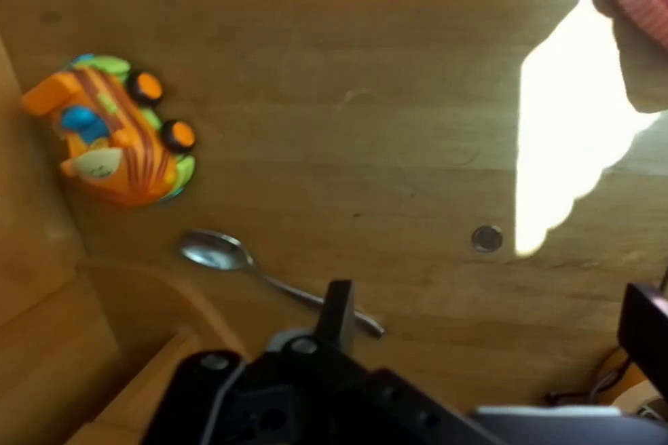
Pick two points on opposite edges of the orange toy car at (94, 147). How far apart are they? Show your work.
True size ≈ 8.3 cm
Edges: (61, 169), (152, 110)
Size in pixels = √((152 - 61)² + (169 - 110)²) = 108 px
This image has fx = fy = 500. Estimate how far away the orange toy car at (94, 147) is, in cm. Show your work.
Depth = focal length · true size / size in pixels = 500 · 8.3 / 108 = 38.4 cm
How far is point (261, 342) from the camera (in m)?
0.52
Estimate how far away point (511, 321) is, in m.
0.45
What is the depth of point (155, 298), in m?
0.50
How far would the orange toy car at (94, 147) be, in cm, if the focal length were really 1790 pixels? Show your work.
Depth = focal length · true size / size in pixels = 1790 · 8.3 / 108 = 137.6 cm
